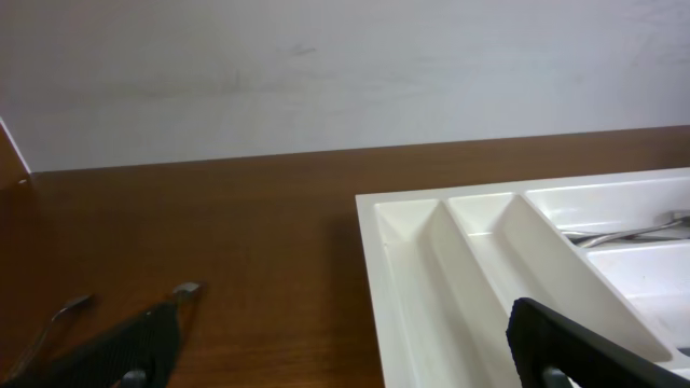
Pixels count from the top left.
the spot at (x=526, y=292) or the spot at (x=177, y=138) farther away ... the spot at (x=177, y=138)
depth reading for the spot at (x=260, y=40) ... 52.4 centimetres
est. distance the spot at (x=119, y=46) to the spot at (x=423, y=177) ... 49.2 centimetres
